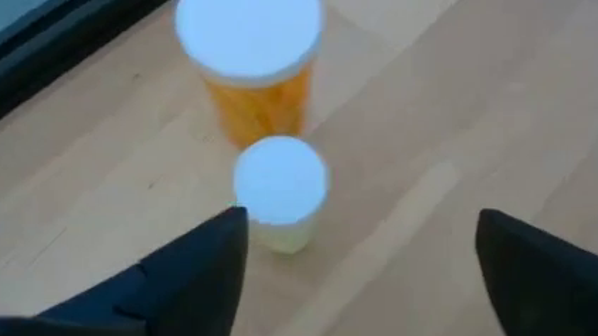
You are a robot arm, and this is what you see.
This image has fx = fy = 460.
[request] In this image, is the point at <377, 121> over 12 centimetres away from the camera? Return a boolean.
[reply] True
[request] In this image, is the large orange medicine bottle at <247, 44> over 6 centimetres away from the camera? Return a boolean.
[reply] True
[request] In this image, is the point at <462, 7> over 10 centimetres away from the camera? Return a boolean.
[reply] True
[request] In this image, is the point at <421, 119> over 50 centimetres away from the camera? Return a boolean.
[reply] False
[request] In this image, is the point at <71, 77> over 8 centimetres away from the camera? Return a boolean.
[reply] True
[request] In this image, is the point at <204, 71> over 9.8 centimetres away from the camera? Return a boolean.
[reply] True
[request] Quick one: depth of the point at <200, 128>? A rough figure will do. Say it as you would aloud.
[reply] Twenty centimetres
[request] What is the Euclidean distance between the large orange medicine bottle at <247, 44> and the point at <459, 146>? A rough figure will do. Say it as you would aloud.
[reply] Eleven centimetres
